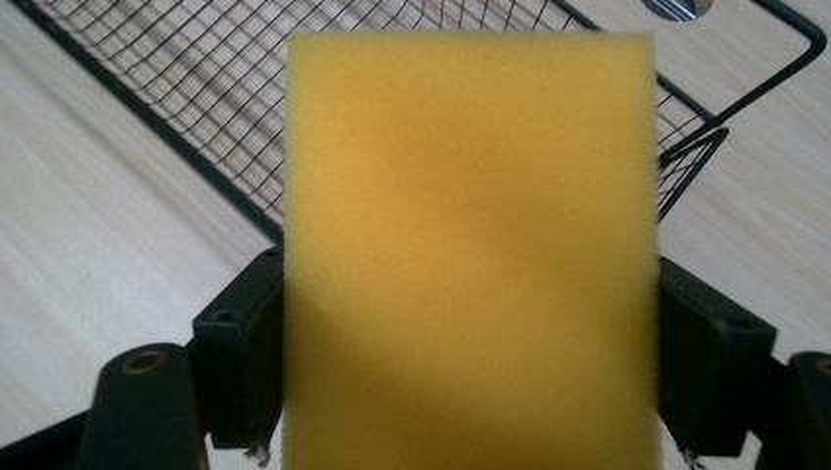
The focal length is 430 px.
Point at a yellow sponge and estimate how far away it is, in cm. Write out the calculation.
Location: (471, 255)
Edges: (287, 250), (655, 250)
Span in pixels = 655 - 287 = 368 px
Real span ≈ 6.6 cm
Distance from the camera = focal length × real span / span in pixels = 430 × 6.6 / 368 = 7.7 cm
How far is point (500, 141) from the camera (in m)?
0.07
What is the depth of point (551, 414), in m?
0.07
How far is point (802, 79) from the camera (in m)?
0.25
